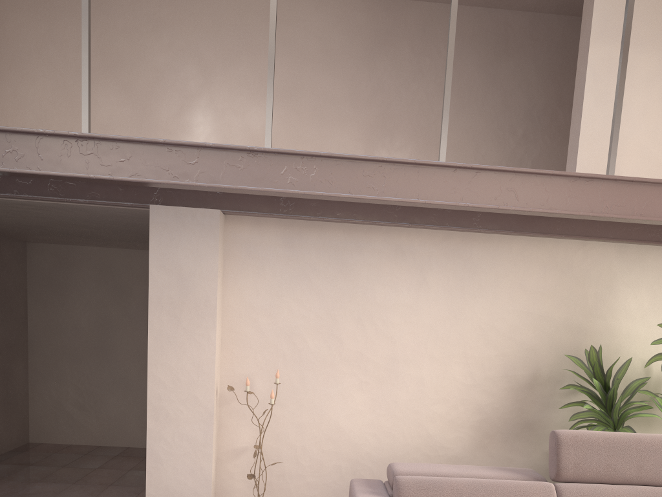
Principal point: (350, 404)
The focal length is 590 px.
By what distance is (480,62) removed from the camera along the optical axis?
5.25 metres

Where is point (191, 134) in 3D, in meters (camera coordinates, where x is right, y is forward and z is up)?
(-1.42, 5.20, 2.40)

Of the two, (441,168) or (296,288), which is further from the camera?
(296,288)

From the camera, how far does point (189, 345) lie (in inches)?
137

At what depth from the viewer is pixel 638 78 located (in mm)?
3692

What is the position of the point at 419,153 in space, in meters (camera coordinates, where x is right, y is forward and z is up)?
(0.63, 5.33, 2.29)

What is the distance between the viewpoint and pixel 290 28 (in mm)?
5126

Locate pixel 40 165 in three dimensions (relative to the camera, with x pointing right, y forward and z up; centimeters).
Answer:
(-149, 282, 115)

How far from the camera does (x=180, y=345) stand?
3.49 m

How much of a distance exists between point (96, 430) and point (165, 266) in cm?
329

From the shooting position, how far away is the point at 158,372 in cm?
350

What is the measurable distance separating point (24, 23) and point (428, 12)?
11.4 ft

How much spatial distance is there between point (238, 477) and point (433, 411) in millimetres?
1335

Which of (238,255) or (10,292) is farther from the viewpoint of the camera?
(10,292)

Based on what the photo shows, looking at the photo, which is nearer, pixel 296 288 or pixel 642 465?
pixel 642 465

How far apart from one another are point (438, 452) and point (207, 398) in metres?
1.52

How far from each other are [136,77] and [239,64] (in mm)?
901

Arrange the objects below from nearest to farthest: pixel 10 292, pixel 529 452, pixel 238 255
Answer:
1. pixel 238 255
2. pixel 529 452
3. pixel 10 292

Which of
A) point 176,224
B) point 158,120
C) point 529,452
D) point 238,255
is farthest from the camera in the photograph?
point 158,120

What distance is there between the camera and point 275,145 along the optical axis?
207 inches

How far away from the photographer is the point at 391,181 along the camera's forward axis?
2.92m

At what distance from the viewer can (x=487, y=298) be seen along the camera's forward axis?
3.73 m

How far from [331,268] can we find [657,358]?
79.6 inches
